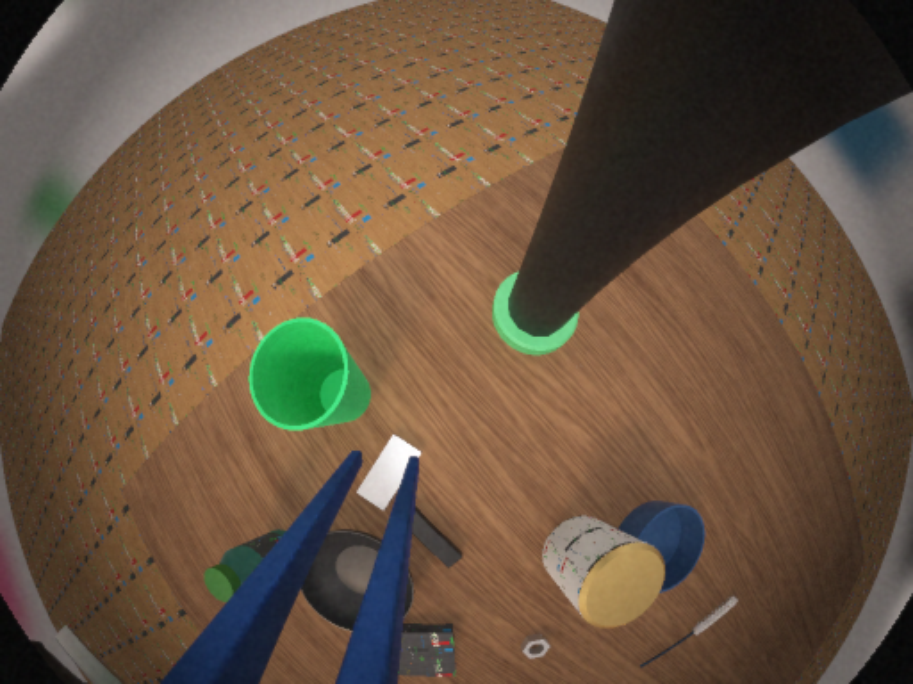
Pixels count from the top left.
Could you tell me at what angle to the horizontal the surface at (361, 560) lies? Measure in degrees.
Approx. 0 deg.
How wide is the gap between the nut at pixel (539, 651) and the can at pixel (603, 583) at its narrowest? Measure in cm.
Approx. 7.1 centimetres.
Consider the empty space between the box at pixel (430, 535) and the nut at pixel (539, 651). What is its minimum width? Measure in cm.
Approx. 12.8 centimetres.
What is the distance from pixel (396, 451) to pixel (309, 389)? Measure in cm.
Approx. 10.2 centimetres.
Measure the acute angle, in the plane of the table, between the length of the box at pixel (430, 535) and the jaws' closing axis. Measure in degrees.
Approx. 46 deg.
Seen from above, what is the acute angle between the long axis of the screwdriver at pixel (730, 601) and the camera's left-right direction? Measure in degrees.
Approx. 18 deg.
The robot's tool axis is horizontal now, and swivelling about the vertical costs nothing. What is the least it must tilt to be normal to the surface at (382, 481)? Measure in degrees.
Approx. 90 deg.
